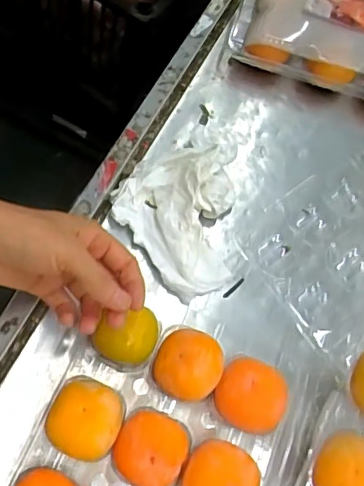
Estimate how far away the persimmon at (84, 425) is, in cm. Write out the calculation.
Opposite edges: (101, 383), (67, 456)
Real span ≈ 6.0 cm
Span in the image = √((101 − 67)² + (456 − 383)²) = 81 px
Focal length ≈ 520 px
Depth = focal length × real span ÷ span in the image = 520 × 6.0 ÷ 81 = 38.5 cm
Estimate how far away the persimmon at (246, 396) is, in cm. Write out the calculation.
Opposite edges: (218, 381), (285, 412)
Real span ≈ 5.8 cm
Span in the image = √((285 − 218)² + (412 − 381)²) = 74 px
Depth = focal length × real span ÷ span in the image = 520 × 5.8 ÷ 74 = 40.8 cm
